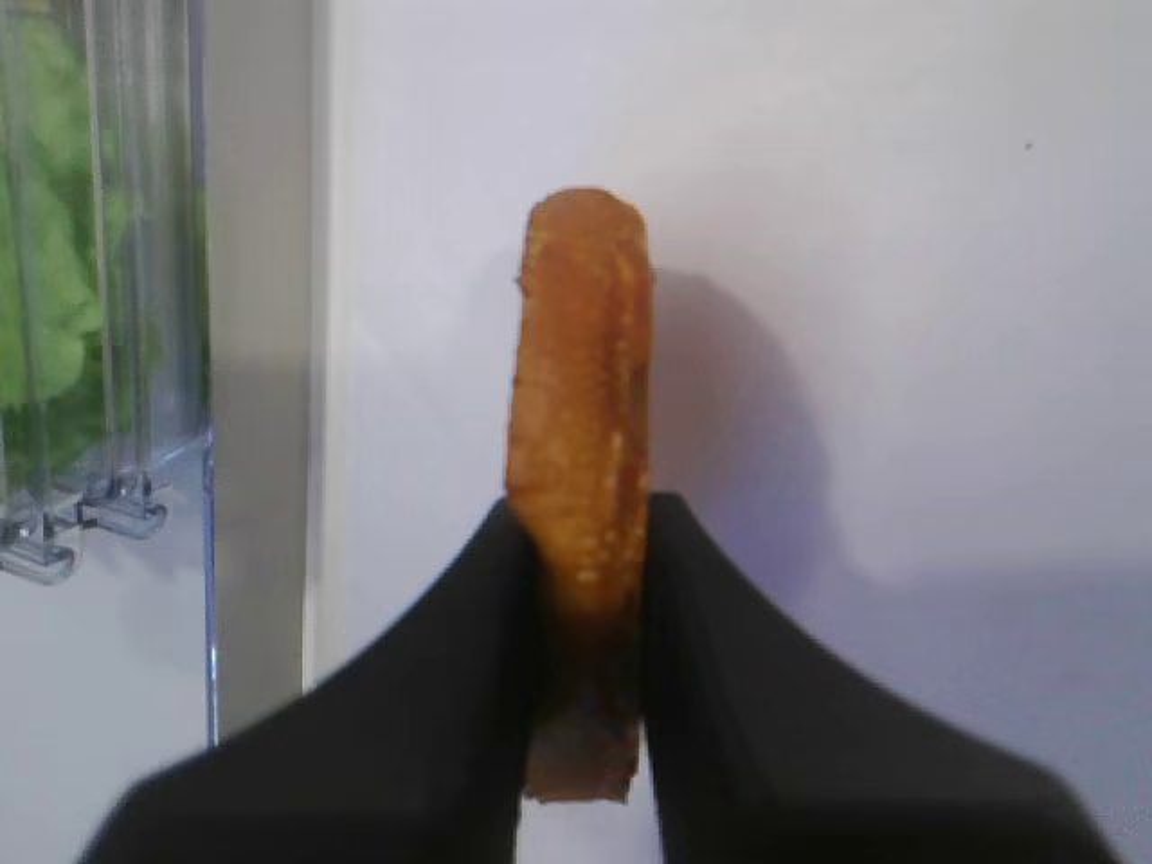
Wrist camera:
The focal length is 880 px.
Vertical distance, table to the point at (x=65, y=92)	4 cm.
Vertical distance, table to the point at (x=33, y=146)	5 cm.
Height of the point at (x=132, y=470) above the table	4 cm.
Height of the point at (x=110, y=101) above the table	3 cm.
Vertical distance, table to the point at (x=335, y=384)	0 cm.
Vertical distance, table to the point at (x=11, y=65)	5 cm.
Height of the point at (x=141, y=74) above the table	3 cm.
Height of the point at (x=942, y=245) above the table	0 cm.
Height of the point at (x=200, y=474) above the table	2 cm.
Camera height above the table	17 cm.
